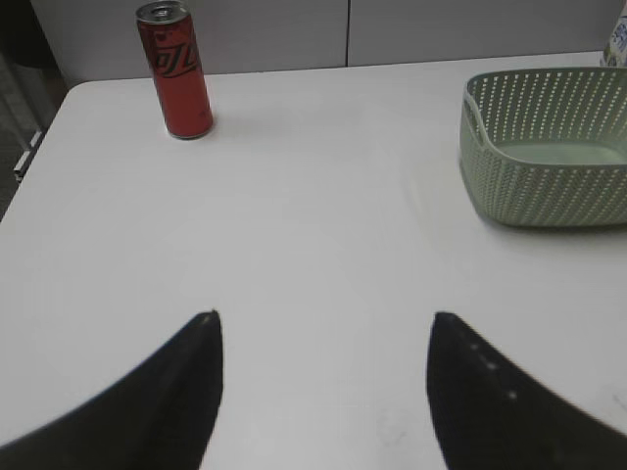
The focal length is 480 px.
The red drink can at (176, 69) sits 20.1 inches from the camera.
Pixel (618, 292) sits 16.2 inches from the camera.
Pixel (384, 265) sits 16.7 inches from the camera.
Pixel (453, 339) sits 4.0 inches from the camera.
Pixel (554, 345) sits 14.8 inches from the camera.
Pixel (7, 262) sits 16.8 inches from the camera.
